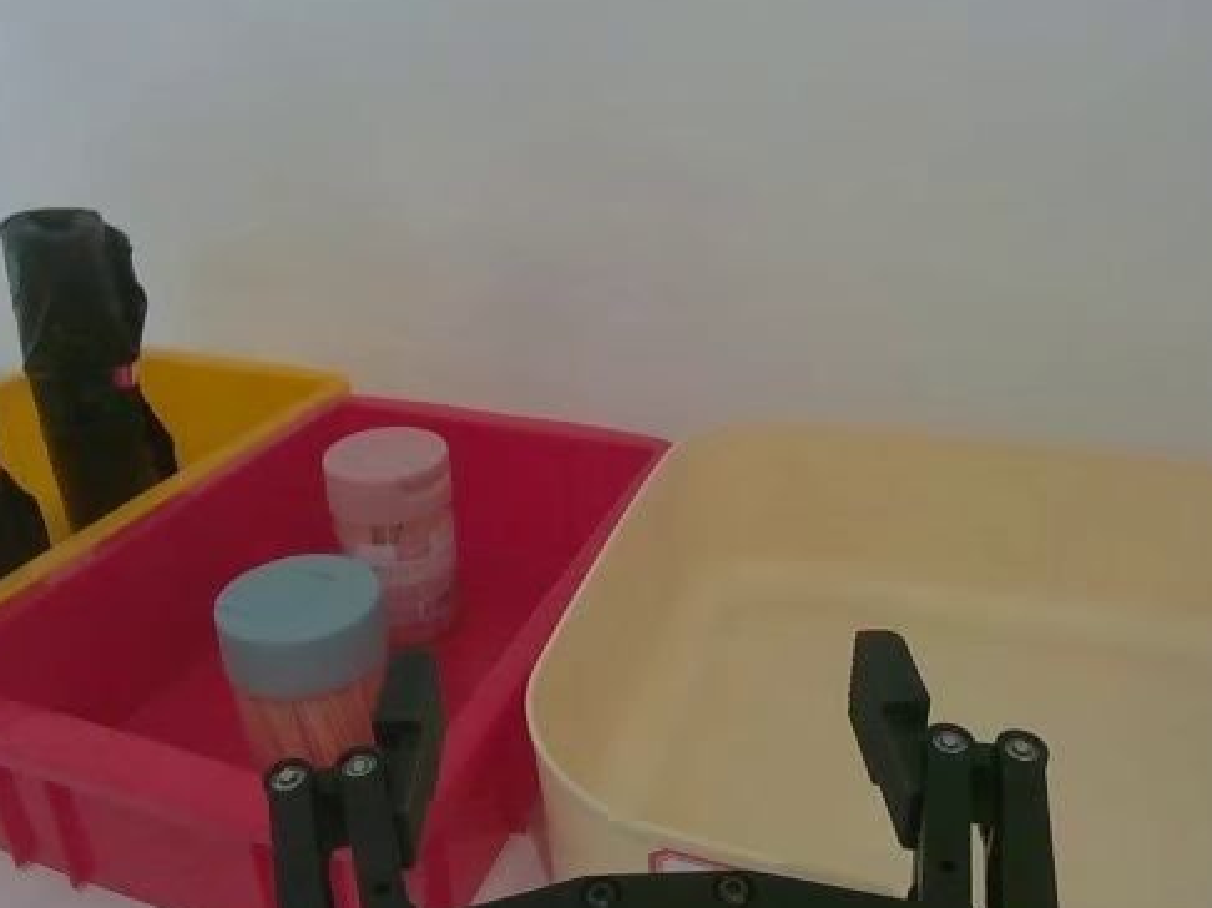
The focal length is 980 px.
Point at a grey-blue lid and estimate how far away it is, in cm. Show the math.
Location: (300, 622)
Endpoints: (221, 640), (383, 613)
Size in the image = sqrt((383 - 221)^2 + (640 - 613)^2) = 164 px
Physical size: about 4.7 cm
Distance from the camera = focal length * physical size / size in the image = 980 * 4.7 / 164 = 28.1 cm
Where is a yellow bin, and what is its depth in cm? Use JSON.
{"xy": [218, 405], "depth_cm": 52.4}
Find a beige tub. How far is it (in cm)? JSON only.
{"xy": [1193, 624], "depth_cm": 41.1}
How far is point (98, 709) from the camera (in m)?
0.353
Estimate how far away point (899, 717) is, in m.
0.157
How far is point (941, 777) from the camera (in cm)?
14.4
